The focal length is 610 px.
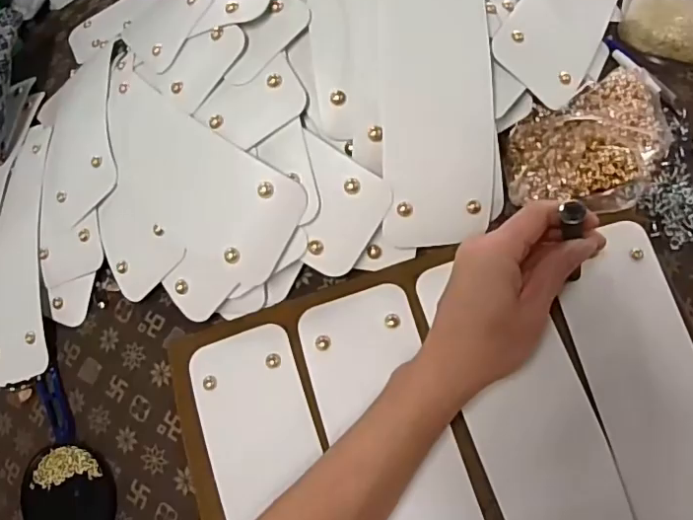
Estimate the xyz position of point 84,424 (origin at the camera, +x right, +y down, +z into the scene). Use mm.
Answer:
(-235, 139, 483)

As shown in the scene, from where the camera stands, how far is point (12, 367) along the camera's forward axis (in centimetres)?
50.6

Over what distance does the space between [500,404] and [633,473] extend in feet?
0.35

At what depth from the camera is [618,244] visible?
0.43m

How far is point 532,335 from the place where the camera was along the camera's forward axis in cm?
37.6

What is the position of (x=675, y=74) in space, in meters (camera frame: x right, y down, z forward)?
(0.319, -0.188, 0.517)

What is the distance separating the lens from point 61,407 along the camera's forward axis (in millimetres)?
490

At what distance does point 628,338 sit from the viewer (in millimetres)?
400

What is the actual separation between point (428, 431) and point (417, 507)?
68 millimetres

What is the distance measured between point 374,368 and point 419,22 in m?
0.27

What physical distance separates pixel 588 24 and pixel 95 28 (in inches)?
23.31

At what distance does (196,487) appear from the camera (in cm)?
43.1

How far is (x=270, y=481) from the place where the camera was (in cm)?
41.6

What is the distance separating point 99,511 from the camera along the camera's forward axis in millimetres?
441

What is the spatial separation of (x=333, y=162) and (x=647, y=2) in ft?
1.18

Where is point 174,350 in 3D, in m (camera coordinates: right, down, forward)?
(-0.144, 0.073, 0.485)

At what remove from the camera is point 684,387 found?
1.222ft
